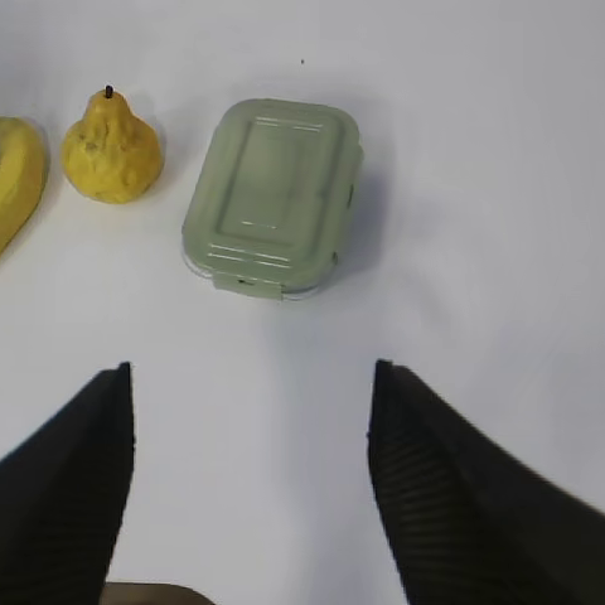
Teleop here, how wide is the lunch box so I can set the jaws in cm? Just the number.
10.7
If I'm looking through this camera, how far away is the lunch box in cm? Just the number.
40.7
